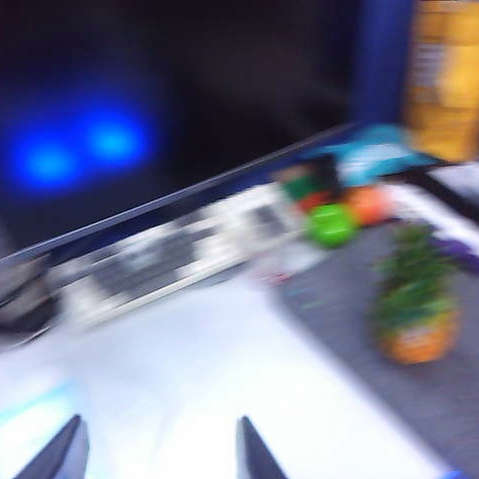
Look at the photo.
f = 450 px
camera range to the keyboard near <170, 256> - 0.792 metres.
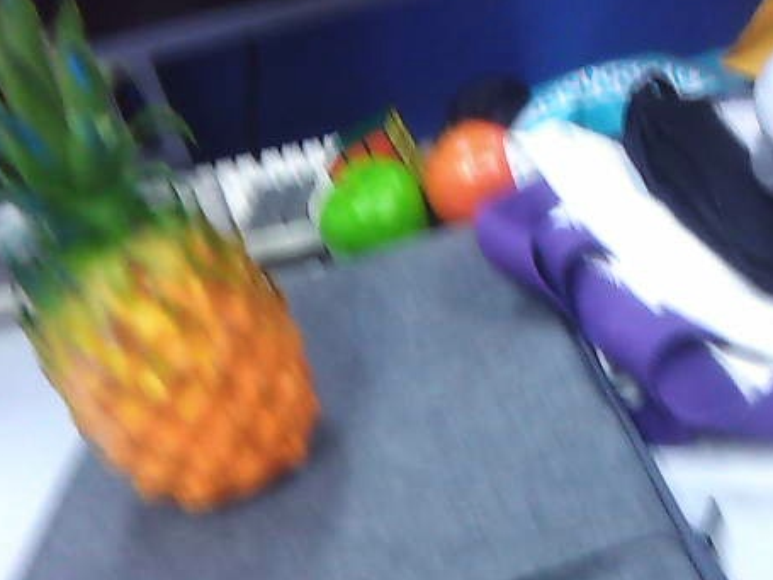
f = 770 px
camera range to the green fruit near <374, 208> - 0.524 metres.
